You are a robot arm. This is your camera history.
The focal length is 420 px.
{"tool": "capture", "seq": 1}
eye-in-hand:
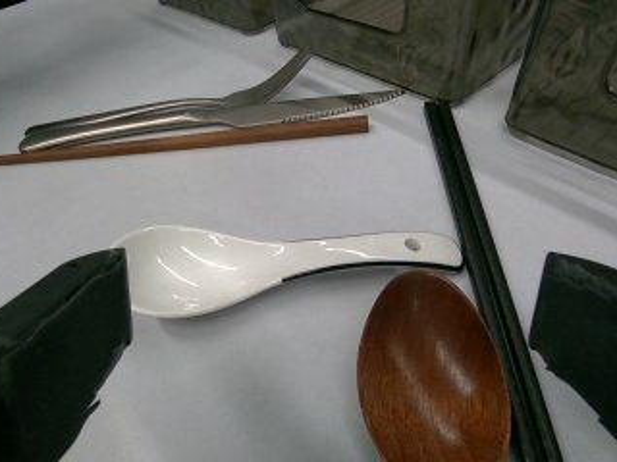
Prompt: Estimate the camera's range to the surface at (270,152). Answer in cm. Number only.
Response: 22.1

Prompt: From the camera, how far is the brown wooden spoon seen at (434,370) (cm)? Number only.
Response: 12.8

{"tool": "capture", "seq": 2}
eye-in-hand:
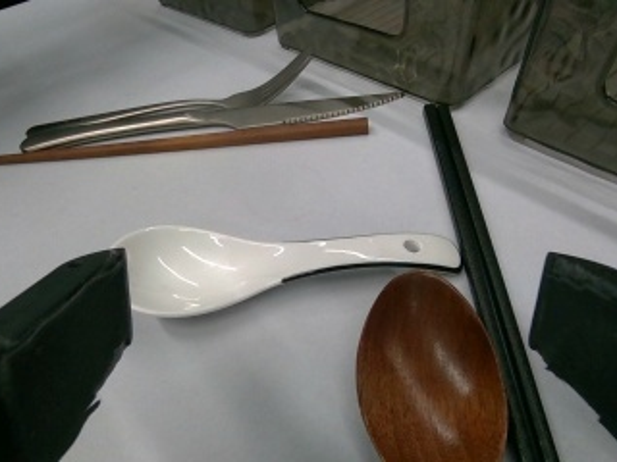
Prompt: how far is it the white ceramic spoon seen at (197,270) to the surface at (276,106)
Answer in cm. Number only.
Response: 12.7

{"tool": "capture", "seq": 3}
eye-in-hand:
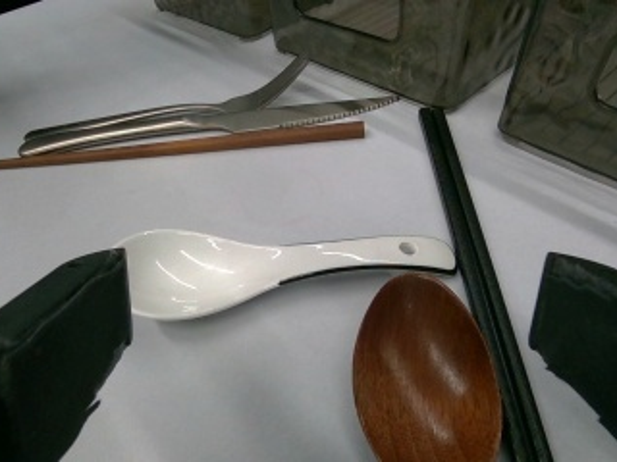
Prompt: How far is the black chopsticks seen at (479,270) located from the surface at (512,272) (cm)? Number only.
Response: 1.3

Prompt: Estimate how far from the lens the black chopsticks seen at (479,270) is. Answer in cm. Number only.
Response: 15.9

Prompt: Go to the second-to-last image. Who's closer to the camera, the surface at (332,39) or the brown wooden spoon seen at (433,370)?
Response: brown wooden spoon seen at (433,370)

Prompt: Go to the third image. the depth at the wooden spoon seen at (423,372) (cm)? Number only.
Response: 13.0

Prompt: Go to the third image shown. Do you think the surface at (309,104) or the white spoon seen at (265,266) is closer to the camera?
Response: white spoon seen at (265,266)

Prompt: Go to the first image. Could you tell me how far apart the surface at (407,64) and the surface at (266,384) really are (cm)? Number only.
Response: 18.1

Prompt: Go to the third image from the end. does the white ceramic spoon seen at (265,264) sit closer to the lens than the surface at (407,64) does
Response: Yes.

